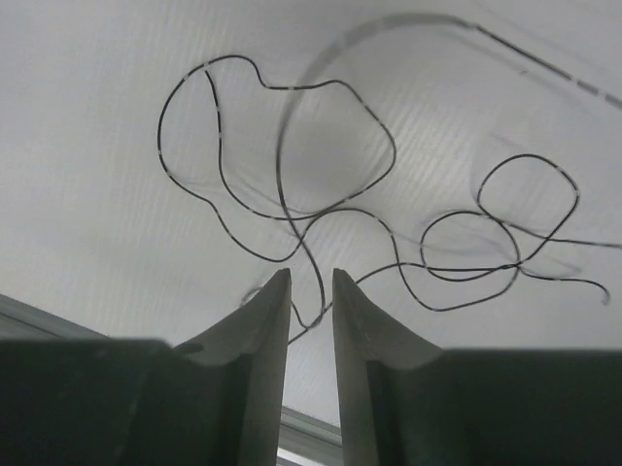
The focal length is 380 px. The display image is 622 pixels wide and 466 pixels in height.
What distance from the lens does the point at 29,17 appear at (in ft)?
0.680

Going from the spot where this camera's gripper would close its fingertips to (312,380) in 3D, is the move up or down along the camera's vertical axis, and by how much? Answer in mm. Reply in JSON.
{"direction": "down", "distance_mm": 90}

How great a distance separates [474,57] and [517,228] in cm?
10.3

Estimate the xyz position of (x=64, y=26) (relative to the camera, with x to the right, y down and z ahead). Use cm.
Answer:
(-13.8, -11.6, 20.8)

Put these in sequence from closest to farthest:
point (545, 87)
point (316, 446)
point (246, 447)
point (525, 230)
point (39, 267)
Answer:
point (246, 447)
point (545, 87)
point (525, 230)
point (39, 267)
point (316, 446)

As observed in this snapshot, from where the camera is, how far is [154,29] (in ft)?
0.677

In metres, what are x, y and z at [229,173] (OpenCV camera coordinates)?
(-0.051, -0.038, 0.231)

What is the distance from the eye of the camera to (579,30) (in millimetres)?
192

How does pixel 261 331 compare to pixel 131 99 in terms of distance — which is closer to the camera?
pixel 261 331

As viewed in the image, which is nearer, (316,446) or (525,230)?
(525,230)

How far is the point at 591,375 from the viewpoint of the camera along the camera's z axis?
0.032 metres

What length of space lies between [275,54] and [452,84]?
98 millimetres

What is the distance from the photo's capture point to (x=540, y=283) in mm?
241

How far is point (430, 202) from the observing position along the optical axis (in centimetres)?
22.9

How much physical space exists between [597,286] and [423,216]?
0.122 metres

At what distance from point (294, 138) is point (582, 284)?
203 mm

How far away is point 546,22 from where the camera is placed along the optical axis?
0.192 meters

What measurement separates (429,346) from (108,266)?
9.56 inches

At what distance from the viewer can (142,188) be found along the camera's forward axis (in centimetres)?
23.7

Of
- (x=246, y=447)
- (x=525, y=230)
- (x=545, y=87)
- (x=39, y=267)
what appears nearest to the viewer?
(x=246, y=447)

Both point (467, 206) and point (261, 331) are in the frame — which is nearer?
point (261, 331)

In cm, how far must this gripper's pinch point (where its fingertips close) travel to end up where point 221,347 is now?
7.6

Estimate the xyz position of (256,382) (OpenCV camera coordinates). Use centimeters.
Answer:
(-1.1, 2.8, 7.0)

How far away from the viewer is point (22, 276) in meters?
0.264

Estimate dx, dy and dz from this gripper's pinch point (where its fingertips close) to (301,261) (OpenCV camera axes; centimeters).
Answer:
(-0.6, -0.1, 9.8)

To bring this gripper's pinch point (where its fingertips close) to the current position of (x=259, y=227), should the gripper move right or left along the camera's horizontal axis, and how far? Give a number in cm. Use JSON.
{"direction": "left", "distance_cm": 3.3}

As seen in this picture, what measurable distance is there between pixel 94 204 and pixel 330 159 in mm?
155
